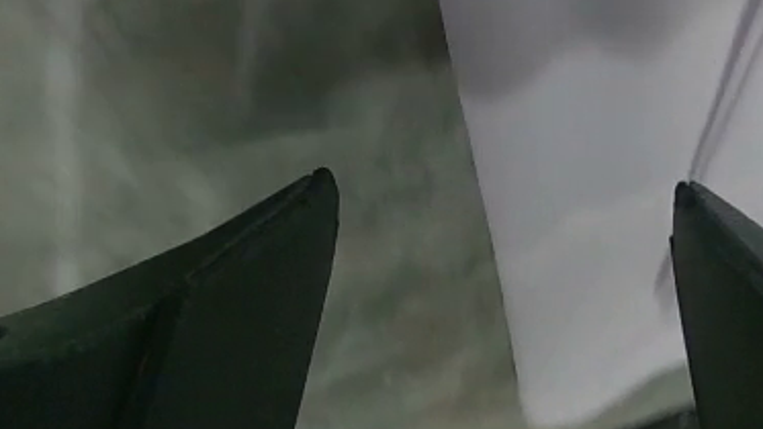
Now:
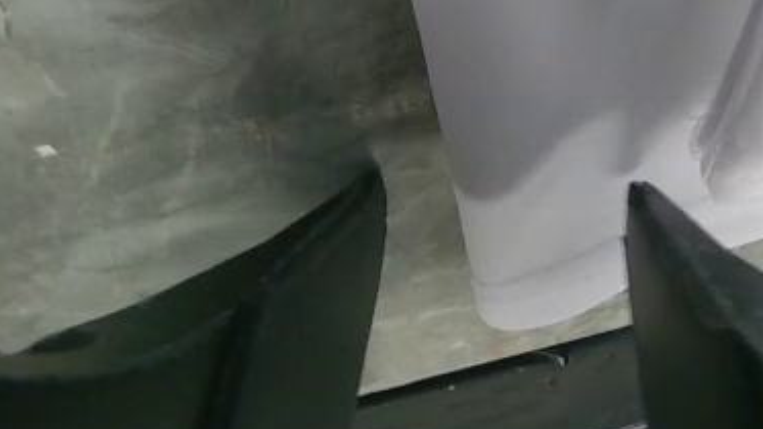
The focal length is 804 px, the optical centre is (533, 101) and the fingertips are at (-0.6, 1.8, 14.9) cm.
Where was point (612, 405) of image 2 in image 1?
out of view
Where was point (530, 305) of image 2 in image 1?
[567, 393]
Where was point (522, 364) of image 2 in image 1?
out of view
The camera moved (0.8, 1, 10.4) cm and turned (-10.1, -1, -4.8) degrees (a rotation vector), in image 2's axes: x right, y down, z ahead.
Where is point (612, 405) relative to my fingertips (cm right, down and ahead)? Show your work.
Match in image 1: out of view, so can't triangulate
Depth ≈ 26.3 cm
Right of the camera = (x - centre x) * depth / focal length = (612 - 533) * 26.3 / 804 = 2.6 cm
Down from the camera = (y - centre y) * depth / focal length = (405 - 101) * 26.3 / 804 = 9.9 cm
Offset = (right, down, depth) - fingertips = (2.6, 9.9, 26.3) - (-0.6, 1.8, 14.9) = (3.2, 8.1, 11.4) cm
Is that point where the fingertips would close? no
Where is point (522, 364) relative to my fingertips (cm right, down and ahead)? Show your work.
Match in image 1: out of view, so can't triangulate
Depth ≈ 22.9 cm
Right of the camera = (x - centre x) * depth / focal length = (522 - 533) * 22.9 / 804 = -0.3 cm
Down from the camera = (y - centre y) * depth / focal length = (364 - 101) * 22.9 / 804 = 7.5 cm
Offset = (right, down, depth) - fingertips = (-0.3, 7.5, 22.9) - (-0.6, 1.8, 14.9) = (0.3, 5.7, 8.0) cm
Is that point where the fingertips would close? no
